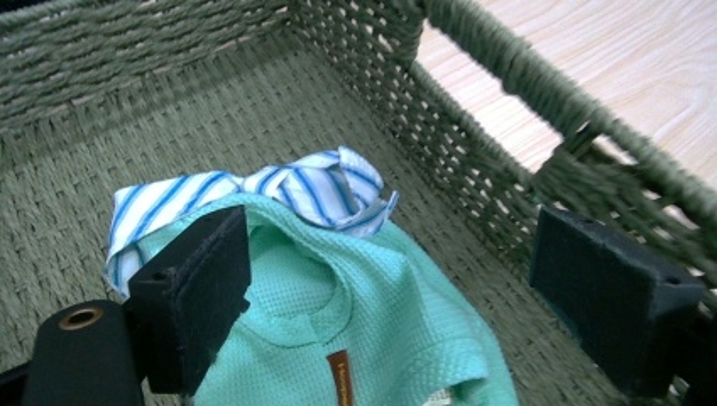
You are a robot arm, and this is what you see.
(1) If I'm looking through this camera, how far away is the blue-striped cloth at (288, 192)? Measure in centimeters. Digits only.
Solution: 18.1
(2) Going by depth from the camera, is the spot at (638, 369) the nearer one relative to the mint-green shirt at (364, 330)?
Solution: yes
(3) Say whether the spot at (416, 136) is located less than 14 cm from the camera that shot this.
Solution: no
(4) i need the depth for the spot at (225, 354)
Measure in centimeters. Digits only.
Solution: 17.6
(5) Between the spot at (506, 283) and the spot at (643, 317), which is further from where the shot was taken?
Solution: spot at (506, 283)
(6) What distance separates the spot at (322, 286) from the camera? Measure in centimeters. Digits only.
Solution: 18.7
